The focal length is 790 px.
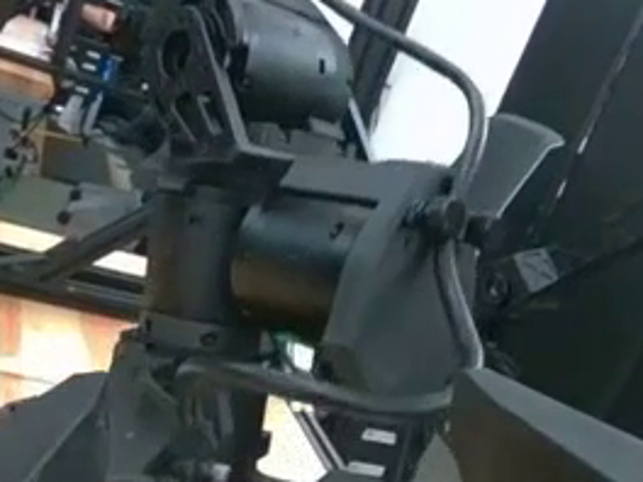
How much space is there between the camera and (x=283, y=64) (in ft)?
0.983

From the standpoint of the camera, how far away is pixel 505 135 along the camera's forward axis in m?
2.382

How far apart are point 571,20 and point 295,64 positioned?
283.9 centimetres

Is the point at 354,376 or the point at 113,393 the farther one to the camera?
the point at 113,393

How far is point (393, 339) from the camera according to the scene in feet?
0.822

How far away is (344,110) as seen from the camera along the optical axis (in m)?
0.322

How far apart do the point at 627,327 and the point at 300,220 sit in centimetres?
236.4

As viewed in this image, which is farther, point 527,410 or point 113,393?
point 113,393

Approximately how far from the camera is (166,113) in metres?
0.298

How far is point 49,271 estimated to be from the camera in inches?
26.72

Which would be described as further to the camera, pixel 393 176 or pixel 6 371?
pixel 6 371

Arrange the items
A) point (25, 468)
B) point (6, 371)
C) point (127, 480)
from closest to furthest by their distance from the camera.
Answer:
point (25, 468) < point (127, 480) < point (6, 371)

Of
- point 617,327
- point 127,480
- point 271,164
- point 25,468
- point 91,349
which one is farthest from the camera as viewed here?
point 617,327

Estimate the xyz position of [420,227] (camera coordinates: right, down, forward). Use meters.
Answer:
(0.030, -0.004, 0.255)

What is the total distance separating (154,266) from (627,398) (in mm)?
2330

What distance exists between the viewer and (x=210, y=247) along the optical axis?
292 millimetres

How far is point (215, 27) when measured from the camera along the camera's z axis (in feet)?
0.959

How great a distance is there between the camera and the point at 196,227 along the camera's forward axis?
11.55 inches

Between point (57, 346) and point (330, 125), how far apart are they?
1.260ft

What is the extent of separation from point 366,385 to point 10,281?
19.88 inches

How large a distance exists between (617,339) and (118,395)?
2379 millimetres

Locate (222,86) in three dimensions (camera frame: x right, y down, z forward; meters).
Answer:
(-0.036, -0.055, 0.280)

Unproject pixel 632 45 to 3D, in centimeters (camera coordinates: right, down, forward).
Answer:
(95.2, -60.7, 261.8)
